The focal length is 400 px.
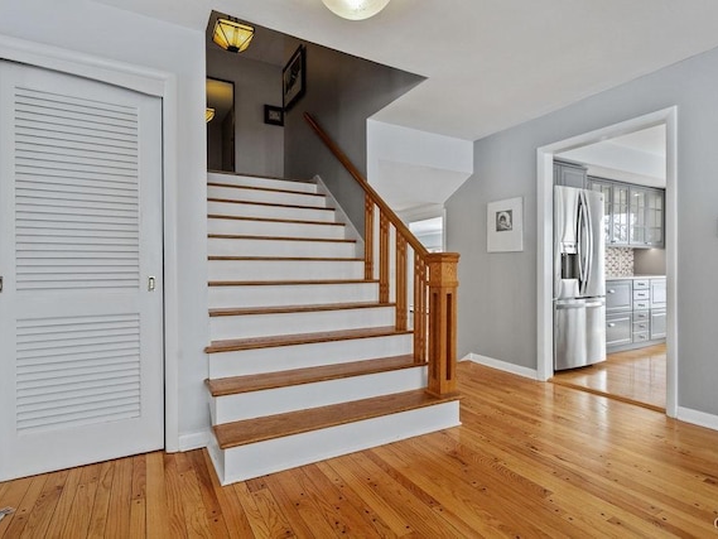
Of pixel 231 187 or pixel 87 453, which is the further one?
pixel 231 187

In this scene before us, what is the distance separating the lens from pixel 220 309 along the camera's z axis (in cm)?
279

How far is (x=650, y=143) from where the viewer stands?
4.57 m

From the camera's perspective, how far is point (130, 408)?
7.41ft

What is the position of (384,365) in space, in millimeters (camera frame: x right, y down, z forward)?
(173, 658, 2744)

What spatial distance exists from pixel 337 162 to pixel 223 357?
2.68 m

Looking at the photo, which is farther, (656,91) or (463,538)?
(656,91)

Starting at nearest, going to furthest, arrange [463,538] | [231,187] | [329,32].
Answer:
1. [463,538]
2. [329,32]
3. [231,187]

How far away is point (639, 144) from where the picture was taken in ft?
15.2

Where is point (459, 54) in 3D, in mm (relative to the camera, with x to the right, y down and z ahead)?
(688, -1461, 2728)

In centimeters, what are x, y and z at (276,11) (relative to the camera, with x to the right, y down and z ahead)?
(-47, -146, 227)

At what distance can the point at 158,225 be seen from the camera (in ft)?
7.73

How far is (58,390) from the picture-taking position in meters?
2.11

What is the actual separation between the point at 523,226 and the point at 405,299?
5.40 feet

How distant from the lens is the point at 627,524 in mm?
1651

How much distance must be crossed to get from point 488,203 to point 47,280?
12.6ft

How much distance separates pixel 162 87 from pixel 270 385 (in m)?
1.83

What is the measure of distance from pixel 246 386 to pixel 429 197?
3.24 m

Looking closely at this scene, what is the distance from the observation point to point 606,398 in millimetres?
3301

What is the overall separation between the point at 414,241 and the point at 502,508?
1.71 m

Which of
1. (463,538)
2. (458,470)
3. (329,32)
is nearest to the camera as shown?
(463,538)

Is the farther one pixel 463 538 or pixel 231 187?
pixel 231 187

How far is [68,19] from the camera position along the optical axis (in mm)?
2098
